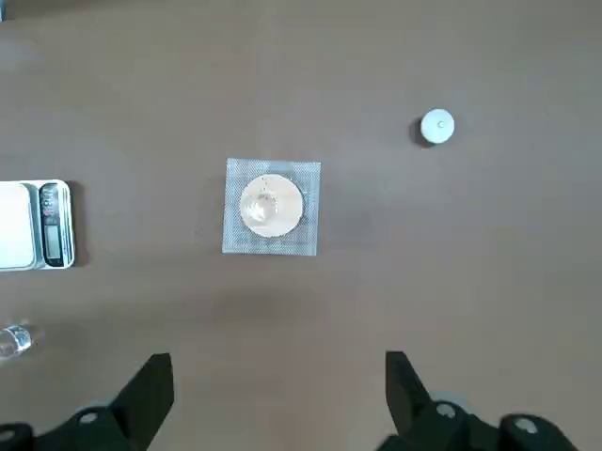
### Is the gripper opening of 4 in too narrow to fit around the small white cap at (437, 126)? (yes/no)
No

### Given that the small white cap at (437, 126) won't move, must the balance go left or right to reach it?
right

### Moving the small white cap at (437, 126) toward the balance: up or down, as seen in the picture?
down

